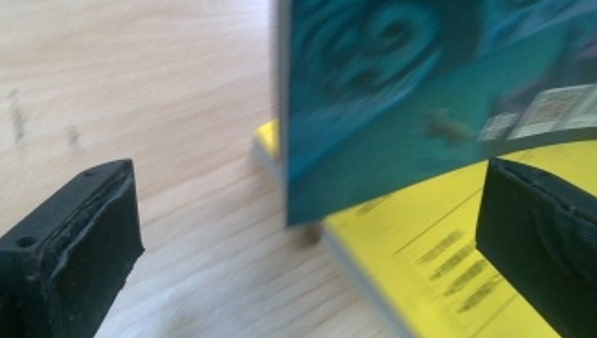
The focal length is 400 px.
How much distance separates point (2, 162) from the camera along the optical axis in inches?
6.10

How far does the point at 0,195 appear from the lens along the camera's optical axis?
0.485 feet

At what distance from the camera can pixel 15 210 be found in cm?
14.6

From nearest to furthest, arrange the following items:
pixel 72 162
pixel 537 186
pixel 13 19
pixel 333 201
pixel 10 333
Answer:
pixel 10 333 → pixel 537 186 → pixel 333 201 → pixel 72 162 → pixel 13 19

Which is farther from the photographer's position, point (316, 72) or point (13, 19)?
point (13, 19)

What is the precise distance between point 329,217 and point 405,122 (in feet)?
0.136

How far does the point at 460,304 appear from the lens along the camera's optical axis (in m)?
0.135

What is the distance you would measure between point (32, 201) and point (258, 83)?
11.3 centimetres

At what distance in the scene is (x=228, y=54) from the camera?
0.206m

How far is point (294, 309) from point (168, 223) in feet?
0.190

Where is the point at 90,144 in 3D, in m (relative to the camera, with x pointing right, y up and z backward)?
(-0.090, 0.011, -0.166)

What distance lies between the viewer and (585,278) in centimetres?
7.2

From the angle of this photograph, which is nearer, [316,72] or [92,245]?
[92,245]

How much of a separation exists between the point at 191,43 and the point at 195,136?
6.2 centimetres

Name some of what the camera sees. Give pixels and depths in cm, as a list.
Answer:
- yellow book (427, 272): 13.8 cm

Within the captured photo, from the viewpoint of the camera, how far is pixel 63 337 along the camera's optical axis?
0.064m

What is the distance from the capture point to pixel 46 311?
0.195ft

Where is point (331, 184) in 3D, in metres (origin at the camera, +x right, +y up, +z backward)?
(0.010, -0.005, -0.131)
